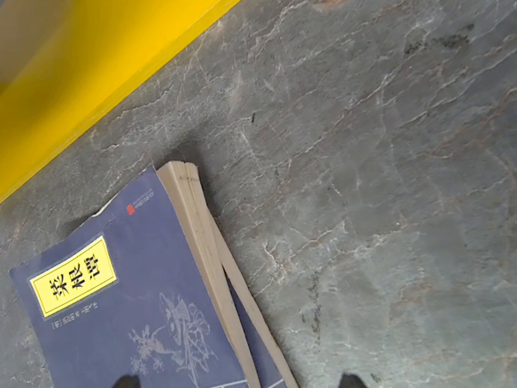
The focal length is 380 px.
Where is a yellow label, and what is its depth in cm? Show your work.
Pixel: (80, 274)
Edges: (65, 260), (84, 297)
Size in the image = sqrt((84 - 65)**2 + (297 - 260)**2) = 42 px
Physical size ~ 3.1 cm
Depth = focal length * physical size / size in the image = 380 * 3.1 / 42 = 28.0 cm
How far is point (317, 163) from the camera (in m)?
0.205
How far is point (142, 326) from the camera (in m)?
0.248
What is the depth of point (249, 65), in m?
0.236
